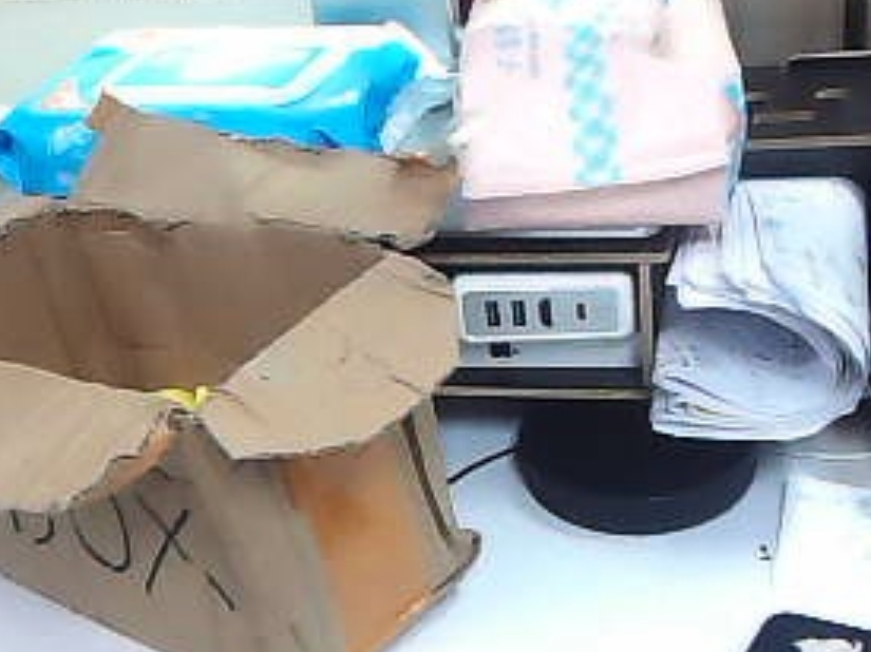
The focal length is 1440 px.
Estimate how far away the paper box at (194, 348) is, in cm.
61.7
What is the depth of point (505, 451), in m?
0.657
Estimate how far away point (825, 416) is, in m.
0.554
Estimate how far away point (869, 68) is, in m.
0.694
